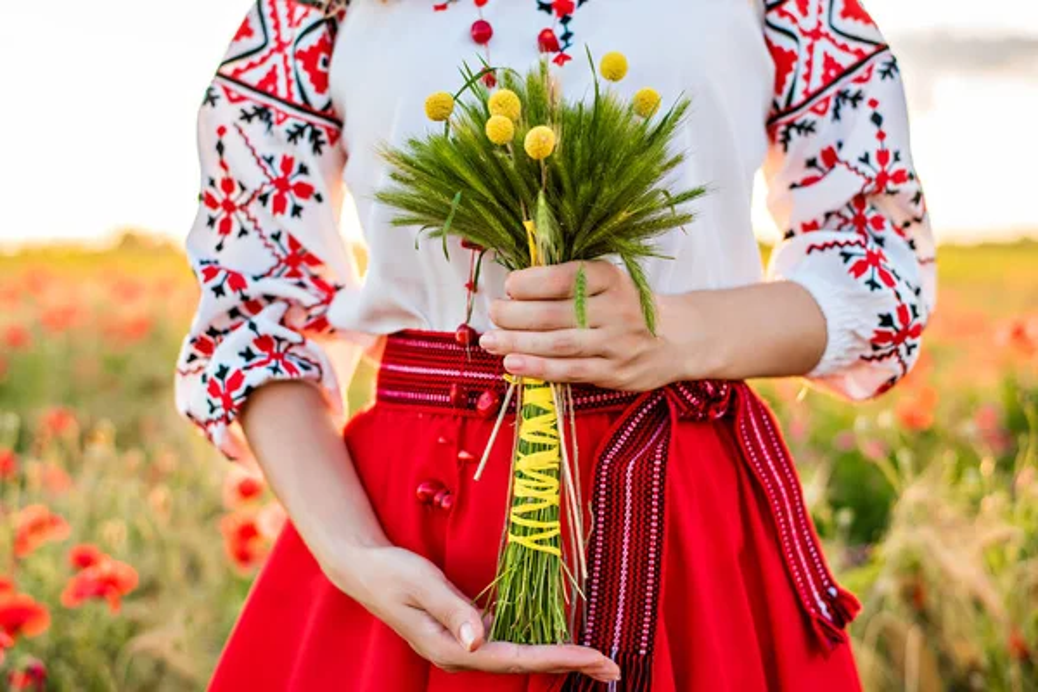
[request] Estimate how far from the lens the spot at (611, 269) is.
(1) 2.4 m
(2) 1.1 m
[reply] (2) 1.1 m
[request] I need the actual distance from the spot at (269, 346) to the spot at (611, 269), not the on-screen one.
(1) 0.2 m
(2) 0.3 m
[reply] (2) 0.3 m
[request] The spot at (784, 521) — depth?
(1) 1.2 m
(2) 0.8 m
(3) 1.9 m
(4) 2.9 m
[reply] (1) 1.2 m
[request] How far from the camera would you say the bouquet is?
(1) 1.1 m
(2) 0.7 m
(3) 0.4 m
[reply] (1) 1.1 m
[request] The spot at (680, 68) — depth?
(1) 2.7 m
(2) 12.8 m
(3) 5.8 m
(4) 1.2 m
[reply] (4) 1.2 m
